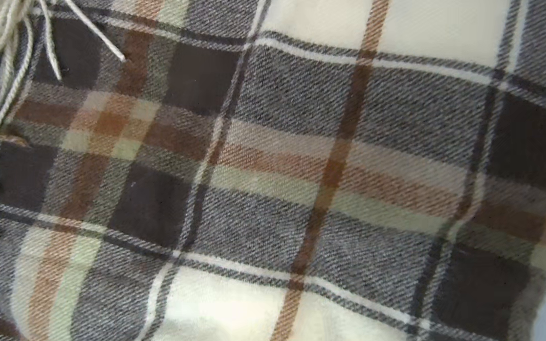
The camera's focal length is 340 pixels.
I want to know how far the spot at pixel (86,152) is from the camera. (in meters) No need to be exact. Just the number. 0.22
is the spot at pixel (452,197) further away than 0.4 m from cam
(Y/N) N
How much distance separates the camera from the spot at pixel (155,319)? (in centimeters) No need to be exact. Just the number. 21
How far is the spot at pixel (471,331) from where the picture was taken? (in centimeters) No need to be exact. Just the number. 19
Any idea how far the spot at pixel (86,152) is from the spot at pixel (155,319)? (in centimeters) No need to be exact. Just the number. 11
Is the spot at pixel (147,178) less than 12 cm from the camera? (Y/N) N
